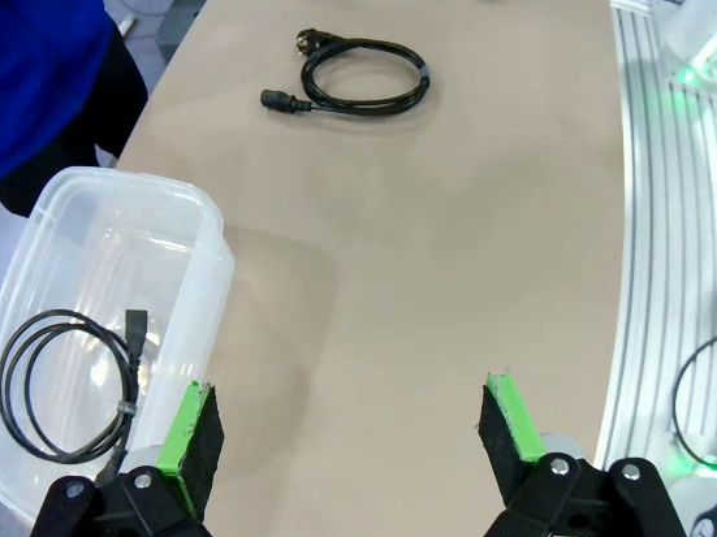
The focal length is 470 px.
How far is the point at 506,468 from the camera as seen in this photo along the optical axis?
0.110m

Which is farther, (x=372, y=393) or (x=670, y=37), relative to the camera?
(x=670, y=37)

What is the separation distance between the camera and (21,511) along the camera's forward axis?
29.7cm

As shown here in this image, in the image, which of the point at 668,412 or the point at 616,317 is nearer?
the point at 616,317

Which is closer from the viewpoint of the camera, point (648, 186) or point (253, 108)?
point (253, 108)

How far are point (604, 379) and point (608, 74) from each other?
1.239 ft

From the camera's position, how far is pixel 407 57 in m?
0.519

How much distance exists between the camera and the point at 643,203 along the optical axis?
60.3cm

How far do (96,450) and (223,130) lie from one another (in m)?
0.380

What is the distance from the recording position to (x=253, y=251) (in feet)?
1.565

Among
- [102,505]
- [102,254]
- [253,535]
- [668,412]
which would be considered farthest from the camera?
[668,412]

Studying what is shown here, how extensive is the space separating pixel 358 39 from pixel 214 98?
194 millimetres

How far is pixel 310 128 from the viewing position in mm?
519

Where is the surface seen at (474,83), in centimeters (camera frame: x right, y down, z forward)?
(13.7, -21.8, 51.8)

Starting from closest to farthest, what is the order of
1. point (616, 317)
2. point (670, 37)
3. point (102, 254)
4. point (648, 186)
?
point (616, 317), point (102, 254), point (648, 186), point (670, 37)

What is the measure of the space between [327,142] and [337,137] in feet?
0.043

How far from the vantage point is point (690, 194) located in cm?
59.9

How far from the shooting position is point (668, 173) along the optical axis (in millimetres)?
613

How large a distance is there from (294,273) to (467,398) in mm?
205

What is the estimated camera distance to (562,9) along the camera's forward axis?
1.804 feet

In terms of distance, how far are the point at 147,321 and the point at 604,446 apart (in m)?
0.559

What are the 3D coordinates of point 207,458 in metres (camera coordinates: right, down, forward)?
(-0.041, 0.052, 0.119)

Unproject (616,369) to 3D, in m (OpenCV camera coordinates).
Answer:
(0.334, 0.131, 0.540)
